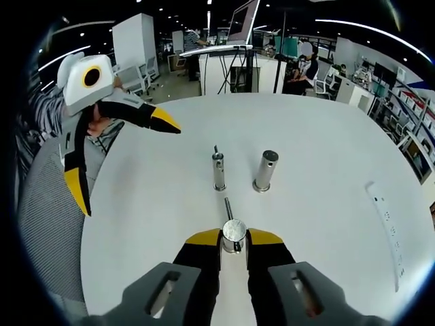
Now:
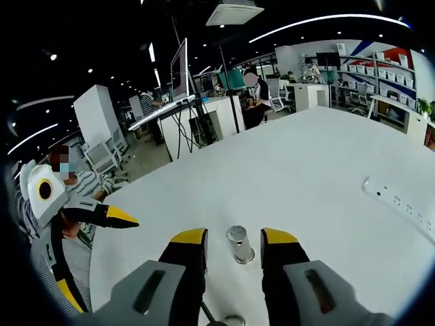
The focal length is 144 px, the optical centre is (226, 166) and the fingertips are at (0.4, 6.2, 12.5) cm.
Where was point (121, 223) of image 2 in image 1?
[162, 127]
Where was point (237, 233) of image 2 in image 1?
[271, 155]
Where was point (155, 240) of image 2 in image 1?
[177, 158]
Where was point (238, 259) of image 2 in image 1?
[256, 185]
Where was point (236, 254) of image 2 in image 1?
[257, 179]
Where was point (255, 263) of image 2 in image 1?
[267, 194]
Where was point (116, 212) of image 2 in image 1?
[162, 115]
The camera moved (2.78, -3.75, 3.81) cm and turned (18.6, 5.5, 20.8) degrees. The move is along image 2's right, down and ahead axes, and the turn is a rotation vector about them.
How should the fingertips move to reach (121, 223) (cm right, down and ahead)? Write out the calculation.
Match in image 1: (162, 127)
Lens distortion: too large to triangulate
Estimated depth ≈ 13.3 cm
Right of the camera ≈ -13.0 cm
Down from the camera ≈ 7.1 cm
Offset = (right, down, depth) - fingertips = (-13.0, 7.1, 13.3) - (0.4, 6.2, 12.5) = (-13.4, 0.9, 0.8) cm
If I closed now, would that point be between the fingertips? no
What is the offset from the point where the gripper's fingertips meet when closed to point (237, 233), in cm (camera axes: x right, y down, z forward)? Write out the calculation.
Match in image 1: (271, 155)
Lens distortion: too large to triangulate
Estimated depth ≈ 12.6 cm
Right of the camera ≈ 1.0 cm
Down from the camera ≈ 6.3 cm
Offset = (right, down, depth) - fingertips = (1.0, 6.3, 12.6) - (0.4, 6.2, 12.5) = (0.6, 0.1, 0.1) cm
If I closed now, would that point be between the fingertips? yes
